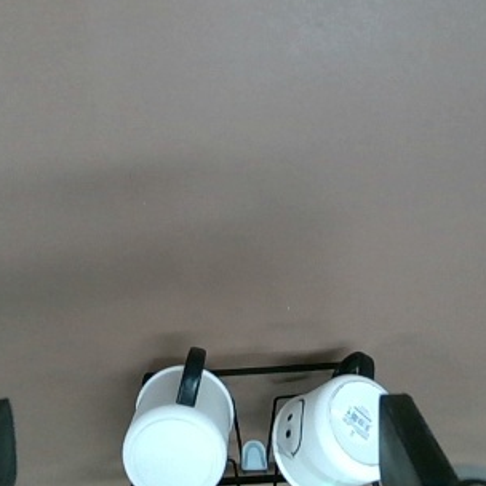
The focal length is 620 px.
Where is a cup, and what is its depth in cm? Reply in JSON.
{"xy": [176, 438], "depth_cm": 47.9}
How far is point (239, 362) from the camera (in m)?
0.645
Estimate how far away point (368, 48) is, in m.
0.598
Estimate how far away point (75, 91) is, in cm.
60.7
